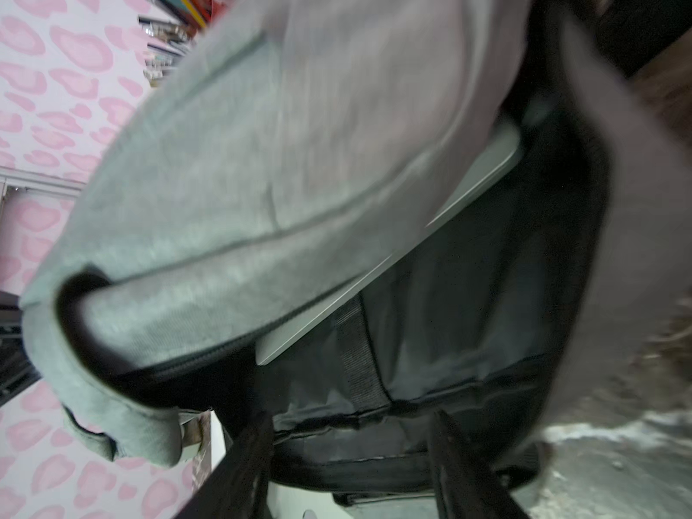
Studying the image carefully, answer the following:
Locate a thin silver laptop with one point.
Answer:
(478, 176)

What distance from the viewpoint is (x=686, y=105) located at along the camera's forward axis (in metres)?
0.13

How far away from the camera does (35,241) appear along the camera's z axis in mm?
670

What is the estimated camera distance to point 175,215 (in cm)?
9.7

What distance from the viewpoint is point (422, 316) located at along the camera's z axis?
0.18 meters

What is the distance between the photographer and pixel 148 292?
101 mm

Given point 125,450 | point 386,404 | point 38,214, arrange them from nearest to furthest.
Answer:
point 125,450, point 386,404, point 38,214

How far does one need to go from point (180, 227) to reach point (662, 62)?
21.9cm

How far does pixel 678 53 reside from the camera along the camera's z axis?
0.13 meters

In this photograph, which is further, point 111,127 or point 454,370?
point 111,127

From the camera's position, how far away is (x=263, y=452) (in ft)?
0.28

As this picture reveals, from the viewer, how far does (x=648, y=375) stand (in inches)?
5.10

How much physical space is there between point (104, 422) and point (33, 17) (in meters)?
0.59

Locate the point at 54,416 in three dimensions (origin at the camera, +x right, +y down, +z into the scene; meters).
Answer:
(-0.618, 0.310, 0.616)

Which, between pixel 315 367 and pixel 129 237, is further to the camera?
pixel 315 367

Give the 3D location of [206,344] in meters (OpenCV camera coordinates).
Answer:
(-0.052, 0.029, 0.108)

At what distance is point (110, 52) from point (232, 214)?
0.58 meters

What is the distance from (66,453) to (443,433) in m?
0.88
